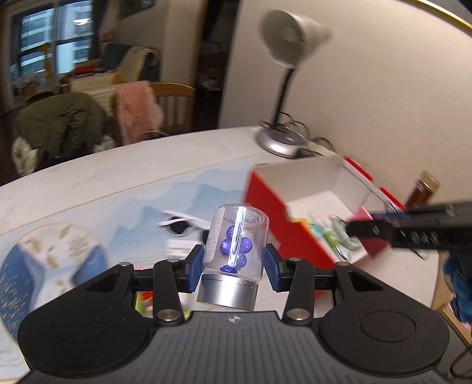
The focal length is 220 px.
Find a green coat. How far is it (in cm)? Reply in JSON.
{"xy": [64, 123], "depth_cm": 86.2}
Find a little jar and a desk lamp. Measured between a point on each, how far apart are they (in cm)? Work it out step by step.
Little jar: at (233, 264), depth ~ 12.5 cm
Desk lamp: at (291, 37), depth ~ 39.8 cm
Offset across the image ~ 42.5 cm
Depth offset = 39.8 - 12.5 = 27.3 cm
Distance = sqrt(offset across the image**2 + depth offset**2) = sqrt(42.5**2 + 27.3**2) = 50.5 cm
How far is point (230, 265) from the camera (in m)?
0.125
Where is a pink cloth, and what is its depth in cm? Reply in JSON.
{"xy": [140, 113], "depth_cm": 100.7}
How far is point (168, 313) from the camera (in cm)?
6.1
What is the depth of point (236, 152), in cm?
61.9
